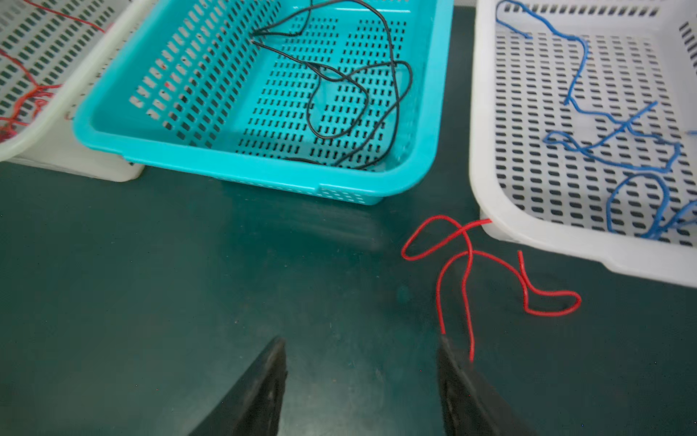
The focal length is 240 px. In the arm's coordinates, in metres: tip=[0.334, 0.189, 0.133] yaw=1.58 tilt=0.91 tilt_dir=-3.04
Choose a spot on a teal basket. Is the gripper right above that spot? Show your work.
Teal basket: at (197, 102)
Spot straight below the gripper: (373, 341)
Gap right in the picture ≈ -0.174 m
Gap up in the picture ≈ 0.209 m
Picture right, in the arm's axes = (cos(yaw), sin(yaw)) = (cos(1.58), sin(1.58)) = (-0.009, 1.000)
Picture up, in the arm's axes = (-sin(yaw), cos(yaw)) = (-1.000, -0.009)
Move = gap right × picture right + gap up × picture up = -0.174 × (-0.009, 1.000) + 0.209 × (-1.000, -0.009) = (-0.207, -0.176) m
Goal = tip + move = (0.334, 0.189) + (-0.207, -0.176) = (0.127, 0.013) m
Length of the move = √((-0.207)² + (-0.176)²) = 0.272 m
Lined up (within 0.02 m)? 0.272 ≥ 0.02, so no
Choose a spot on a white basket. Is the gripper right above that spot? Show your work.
White basket: at (543, 189)
Spot straight below the gripper: (373, 341)
Gap right in the picture ≈ 0.161 m
Gap up in the picture ≈ 0.119 m
Picture right, in the arm's axes = (cos(yaw), sin(yaw)) = (cos(1.58), sin(1.58)) = (-0.009, 1.000)
Picture up, in the arm's axes = (-sin(yaw), cos(yaw)) = (-1.000, -0.009)
Move = gap right × picture right + gap up × picture up = 0.161 × (-0.009, 1.000) + 0.119 × (-1.000, -0.009) = (-0.120, 0.160) m
Goal = tip + move = (0.334, 0.189) + (-0.120, 0.160) = (0.214, 0.349) m
Length of the move = √((-0.120)² + 0.160²) = 0.200 m
Lined up (within 0.02 m)? 0.200 ≥ 0.02, so no
